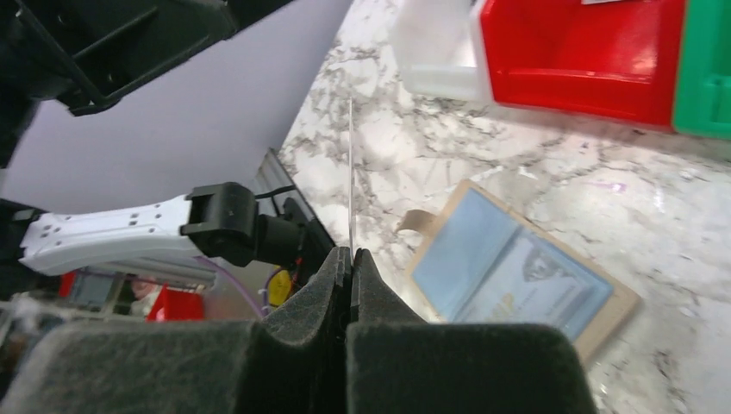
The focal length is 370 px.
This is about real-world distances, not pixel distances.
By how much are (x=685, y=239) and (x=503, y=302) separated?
108 mm

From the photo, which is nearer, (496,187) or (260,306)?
(496,187)

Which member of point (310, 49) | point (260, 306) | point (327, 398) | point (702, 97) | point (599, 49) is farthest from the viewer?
point (310, 49)

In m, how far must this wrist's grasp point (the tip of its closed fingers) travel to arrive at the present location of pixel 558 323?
0.150

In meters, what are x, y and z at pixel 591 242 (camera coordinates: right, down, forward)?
(0.139, 0.021, 0.231)

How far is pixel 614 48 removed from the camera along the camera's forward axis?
25.0cm

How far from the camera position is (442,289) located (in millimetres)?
303

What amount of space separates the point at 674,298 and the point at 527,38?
0.189 meters

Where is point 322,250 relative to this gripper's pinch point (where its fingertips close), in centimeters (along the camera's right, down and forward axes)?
(-5.2, 3.4, 32.5)

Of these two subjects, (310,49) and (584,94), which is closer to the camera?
(584,94)

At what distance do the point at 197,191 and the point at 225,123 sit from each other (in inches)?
10.97

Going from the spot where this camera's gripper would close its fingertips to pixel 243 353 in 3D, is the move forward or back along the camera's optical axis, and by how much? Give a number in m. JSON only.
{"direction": "back", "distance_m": 0.117}

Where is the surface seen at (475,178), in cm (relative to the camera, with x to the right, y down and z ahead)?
(9.1, -2.6, 31.8)

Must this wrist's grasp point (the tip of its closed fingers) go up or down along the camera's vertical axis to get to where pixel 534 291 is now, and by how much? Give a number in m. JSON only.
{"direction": "down", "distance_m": 0.034}

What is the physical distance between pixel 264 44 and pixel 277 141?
6.96 inches

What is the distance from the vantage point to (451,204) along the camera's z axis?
0.323 meters

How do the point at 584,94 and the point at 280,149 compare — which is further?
the point at 280,149

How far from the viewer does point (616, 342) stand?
20.6 centimetres

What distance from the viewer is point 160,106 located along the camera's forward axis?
2.064 feet

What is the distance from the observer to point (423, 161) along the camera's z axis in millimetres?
375

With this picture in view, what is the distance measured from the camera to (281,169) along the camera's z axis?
0.664m

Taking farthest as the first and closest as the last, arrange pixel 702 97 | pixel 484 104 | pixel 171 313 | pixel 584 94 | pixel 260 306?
pixel 171 313 → pixel 260 306 → pixel 484 104 → pixel 584 94 → pixel 702 97

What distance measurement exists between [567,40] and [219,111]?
57.5 centimetres

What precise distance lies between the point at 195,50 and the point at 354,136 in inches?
12.64

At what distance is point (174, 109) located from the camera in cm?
64.0

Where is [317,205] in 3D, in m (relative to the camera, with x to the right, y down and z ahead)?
(-0.070, -0.005, 0.525)

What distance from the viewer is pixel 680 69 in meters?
0.170
